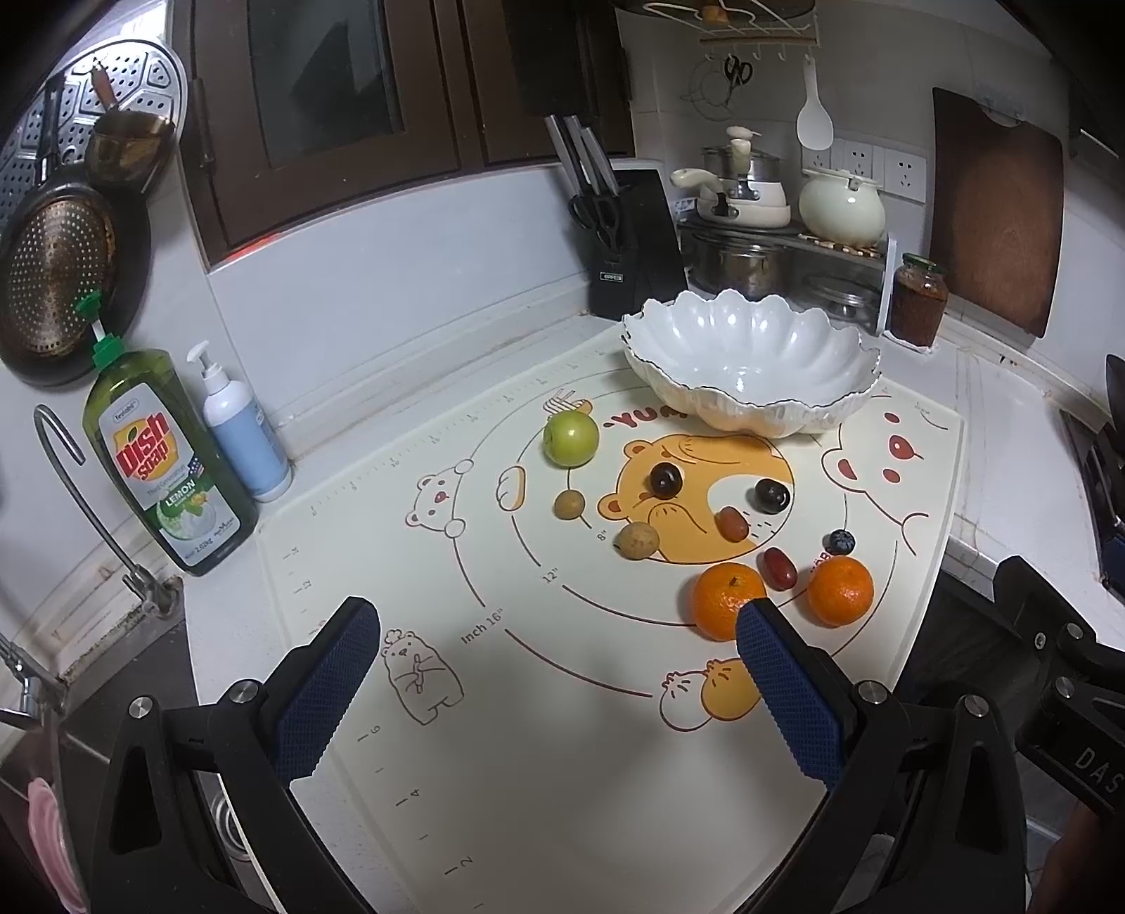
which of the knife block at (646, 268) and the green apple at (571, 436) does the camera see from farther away The knife block.
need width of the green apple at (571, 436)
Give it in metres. About 0.046 metres.
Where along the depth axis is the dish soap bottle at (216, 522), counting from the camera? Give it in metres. About 0.327 metres.
